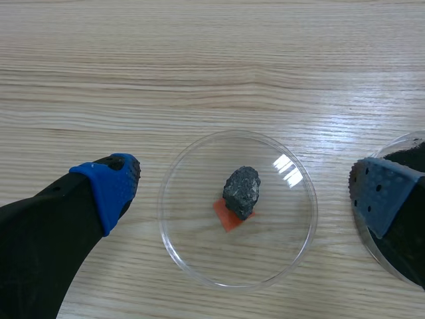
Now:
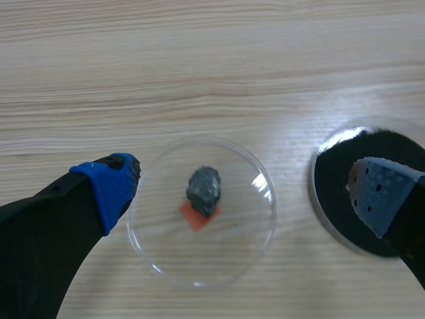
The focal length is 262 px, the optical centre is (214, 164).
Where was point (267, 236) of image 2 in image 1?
[302, 246]
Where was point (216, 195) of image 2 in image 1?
[254, 199]
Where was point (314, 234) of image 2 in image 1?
[352, 251]
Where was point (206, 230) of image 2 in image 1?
[239, 232]
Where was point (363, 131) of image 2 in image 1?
[423, 143]
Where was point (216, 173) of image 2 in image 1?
[256, 174]
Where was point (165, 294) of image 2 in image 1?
[190, 291]
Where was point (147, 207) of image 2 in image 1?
[179, 199]
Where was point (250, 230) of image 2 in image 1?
[284, 238]
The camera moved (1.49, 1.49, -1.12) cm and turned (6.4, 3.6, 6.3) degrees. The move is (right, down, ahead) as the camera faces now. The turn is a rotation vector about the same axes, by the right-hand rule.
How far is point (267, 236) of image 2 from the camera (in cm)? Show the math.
Same point in image 1: (302, 246)
Lens distortion: small
Without the rotation = (302, 246) rotated by (-6.4, -3.6, -6.3) degrees = (297, 268)
Parallax in y = 268 - 236 = 32 px
Pixels from centre = 268 - 164 = 104 px
Depth = (focal length * move down - pixels from centre * move ahead) / parallax = (262 * 1.49 - 104 * (-1.12)) / 32 = (390.38 - (-116.48)) / 32 = 506.86 / 32 = 15.8 cm
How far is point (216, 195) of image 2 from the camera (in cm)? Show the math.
Same point in image 1: (254, 199)
Lens distortion: small
Without the rotation = (254, 199) rotated by (-6.4, -3.6, -6.3) degrees = (243, 225)
Parallax in y = 225 - 195 = 30 px
Pixels from centre = 225 - 164 = 61 px
Depth = (focal length * move down - pixels from centre * move ahead) / parallax = (262 * 1.49 - 61 * (-1.12)) / 30 = (390.38 - (-68.32)) / 30 = 458.7 / 30 = 15.3 cm
